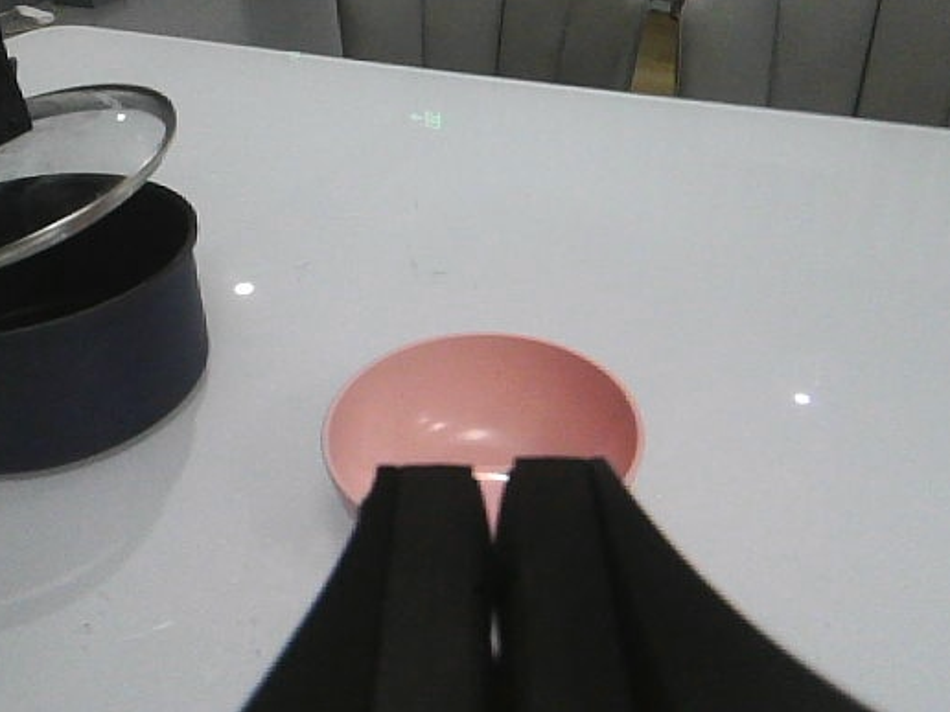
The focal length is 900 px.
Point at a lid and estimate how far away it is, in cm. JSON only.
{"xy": [111, 120], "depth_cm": 47.1}
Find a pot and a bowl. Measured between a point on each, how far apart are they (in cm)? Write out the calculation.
Pot: at (32, 363), depth ≈ 40.2 cm
Bowl: at (463, 400), depth ≈ 43.6 cm
Gap across the image ≈ 19.0 cm
Depth gap = 43.6 - 40.2 = 3.4 cm
Straight-line distance = sqrt(gap across the image^2 + depth gap^2) = sqrt(19.0^2 + 3.4^2) = 19.3 cm
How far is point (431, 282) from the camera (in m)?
0.59
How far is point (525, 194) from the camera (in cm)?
70.6
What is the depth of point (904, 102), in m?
1.21
